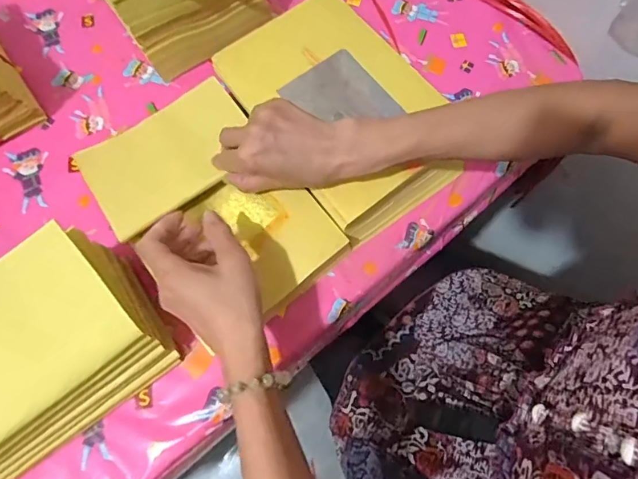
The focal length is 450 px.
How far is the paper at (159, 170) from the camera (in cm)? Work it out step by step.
Edges: (96, 202), (245, 116)
Physical span ~ 17.0 cm
Span in the image = sqrt((245 - 96)**2 + (202 - 116)**2) = 172 px
Depth = focal length * physical span / span in the image = 450 * 17.0 / 172 = 44.5 cm
